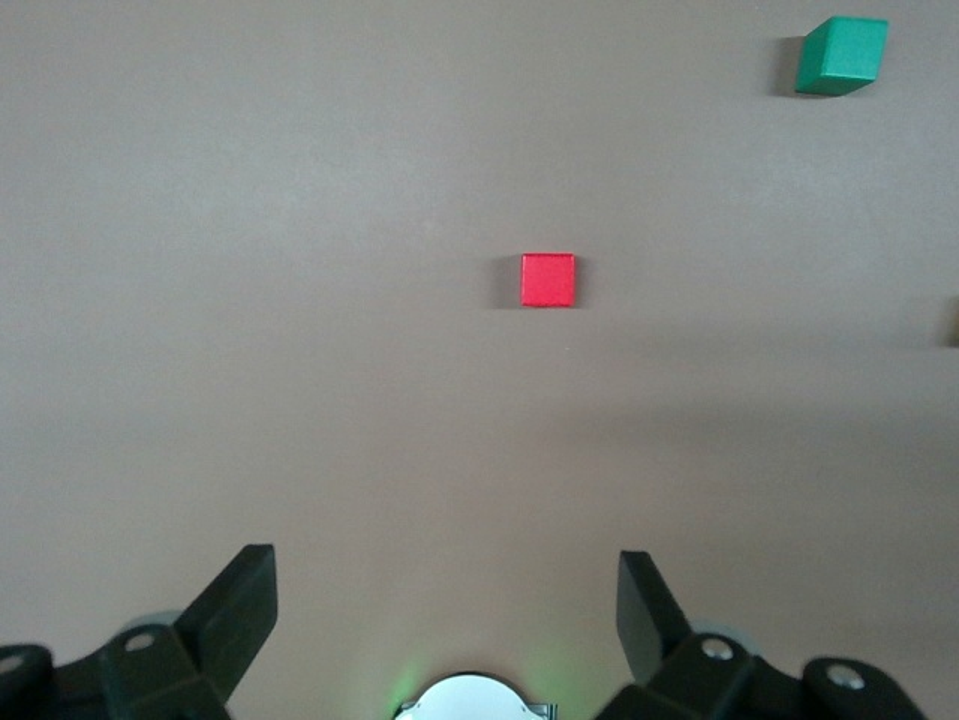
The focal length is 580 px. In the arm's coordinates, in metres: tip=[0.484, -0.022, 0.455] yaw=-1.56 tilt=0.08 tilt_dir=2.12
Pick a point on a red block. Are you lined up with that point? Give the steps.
Red block: at (546, 279)
Going straight down, the gripper lands at: (503, 369)
Offset right in the picture ≈ 0.044 m
Offset up in the picture ≈ 0.093 m
Picture right, in the arm's axes = (cos(yaw), sin(yaw)) = (cos(-1.56), sin(-1.56)) = (0.011, -1.000)
Picture up, in the arm's axes = (-sin(yaw), cos(yaw)) = (1.000, 0.011)
Move = offset right · picture right + offset up · picture up = 0.044 · (0.011, -1.000) + 0.093 · (1.000, 0.011) = (0.093, -0.043) m
Target = tip + move = (0.484, -0.022) + (0.093, -0.043) = (0.577, -0.065) m
Distance to move = √(0.093² + (-0.043)²) = 0.102 m
Lined up (within 0.02 m)? 0.102 ≥ 0.02, so no
